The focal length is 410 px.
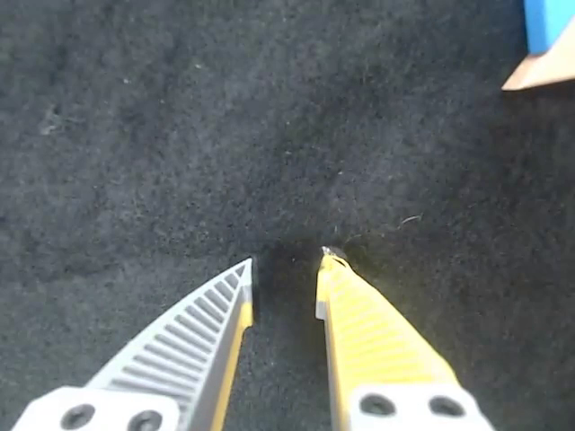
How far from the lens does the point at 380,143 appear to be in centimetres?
11.7

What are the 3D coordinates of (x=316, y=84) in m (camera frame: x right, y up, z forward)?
(0.011, 0.035, 0.113)

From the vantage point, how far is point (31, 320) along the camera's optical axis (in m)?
0.13

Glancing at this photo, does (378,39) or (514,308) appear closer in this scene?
(378,39)

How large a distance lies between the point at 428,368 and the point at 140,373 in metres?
0.06

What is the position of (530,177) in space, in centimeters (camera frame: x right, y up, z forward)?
(7.5, 1.0, 12.2)

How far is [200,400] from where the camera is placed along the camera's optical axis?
0.255 feet

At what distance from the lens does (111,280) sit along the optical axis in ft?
0.42

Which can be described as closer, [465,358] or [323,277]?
[323,277]

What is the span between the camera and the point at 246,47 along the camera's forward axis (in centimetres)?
11.1

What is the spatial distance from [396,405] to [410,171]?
0.07 meters

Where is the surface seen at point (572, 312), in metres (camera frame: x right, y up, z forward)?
(0.098, -0.034, 0.135)

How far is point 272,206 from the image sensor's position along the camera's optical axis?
0.399 feet

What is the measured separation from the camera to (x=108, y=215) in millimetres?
123

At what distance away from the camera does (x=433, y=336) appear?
13.5 centimetres

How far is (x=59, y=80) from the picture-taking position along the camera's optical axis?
112 mm

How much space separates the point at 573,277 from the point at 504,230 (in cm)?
3.0

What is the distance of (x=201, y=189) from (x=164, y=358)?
5.1 cm

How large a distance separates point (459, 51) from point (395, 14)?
2.0 cm

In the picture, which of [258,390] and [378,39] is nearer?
[378,39]

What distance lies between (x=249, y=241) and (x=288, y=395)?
2.27 inches
